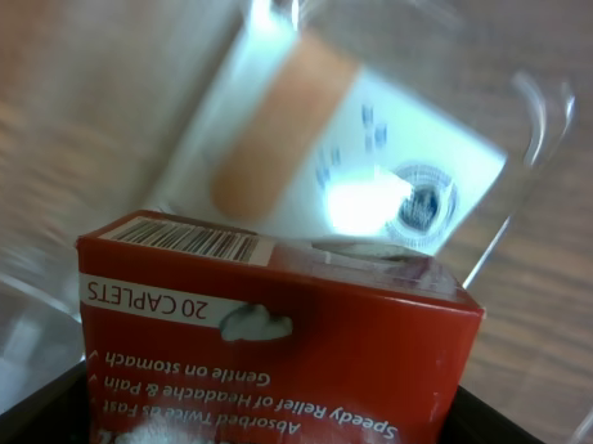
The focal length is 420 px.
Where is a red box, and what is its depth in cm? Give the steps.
Position in the image: (278, 349)
Endpoints: (85, 335), (472, 342)
Apparent span = √((472 - 85)² + (342 - 335)²) = 387 px
Real span ≈ 5.8 cm
Distance from the camera = focal length · real span / apparent span = 420 · 5.8 / 387 = 6.3 cm
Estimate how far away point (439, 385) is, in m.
0.064
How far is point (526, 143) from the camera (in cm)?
15.3
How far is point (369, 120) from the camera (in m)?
0.148
